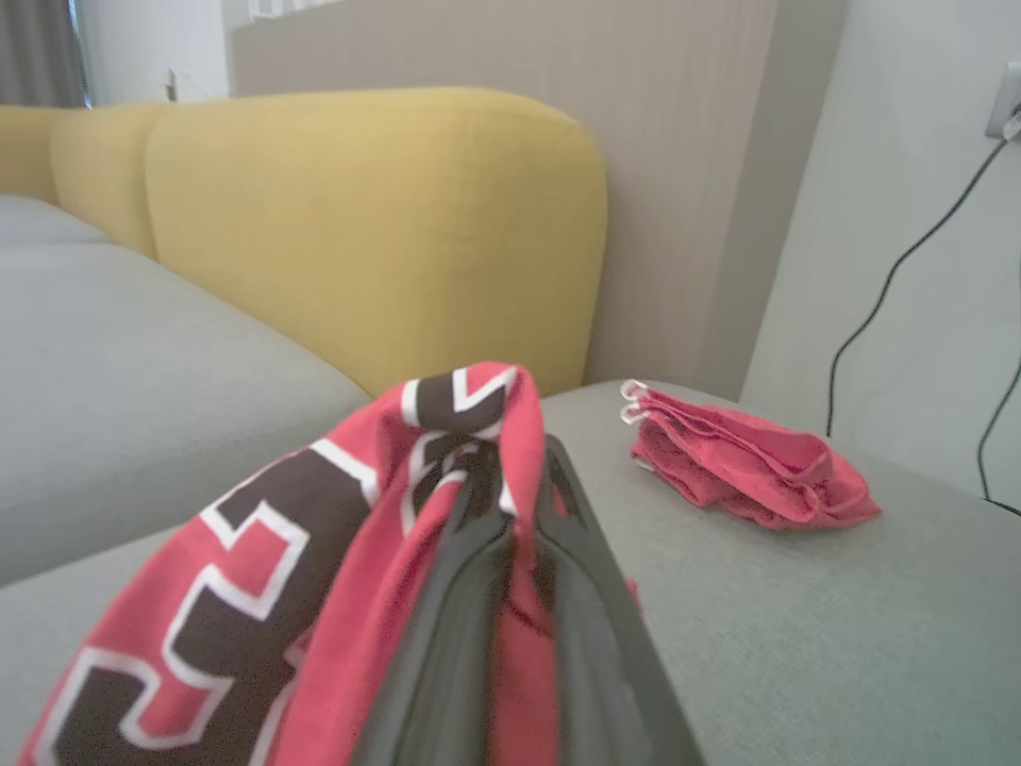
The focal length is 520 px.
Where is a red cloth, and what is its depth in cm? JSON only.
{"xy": [742, 464], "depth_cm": 35.6}
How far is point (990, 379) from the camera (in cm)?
68.7
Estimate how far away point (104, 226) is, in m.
1.503
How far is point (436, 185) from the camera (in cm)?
56.0
